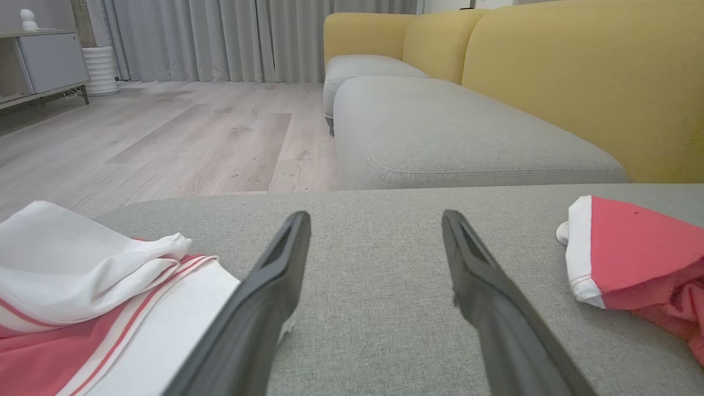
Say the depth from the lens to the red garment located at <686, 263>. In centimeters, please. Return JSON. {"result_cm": 18.1}
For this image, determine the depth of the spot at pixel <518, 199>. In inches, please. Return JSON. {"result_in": 15.4}
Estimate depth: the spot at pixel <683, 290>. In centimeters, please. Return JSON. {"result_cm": 18.8}
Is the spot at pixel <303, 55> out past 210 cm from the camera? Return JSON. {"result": true}
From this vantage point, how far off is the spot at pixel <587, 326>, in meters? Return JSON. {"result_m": 0.210}
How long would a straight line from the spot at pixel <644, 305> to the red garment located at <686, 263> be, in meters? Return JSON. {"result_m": 0.037}
